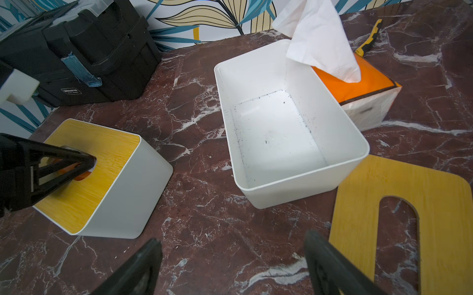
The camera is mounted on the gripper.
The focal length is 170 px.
Question: Does the TCP fall short of the sheet @ [322, 41] after 5 inches along its heading?
Answer: Yep.

Question: left or right of the gripper, the orange tissue pack @ [359, 84]? Tell me briefly.
Answer: Right!

Question: From the jaws, how far left or right is the sheet @ [322, 41]? Tell me briefly.
Answer: 4 inches right or so.

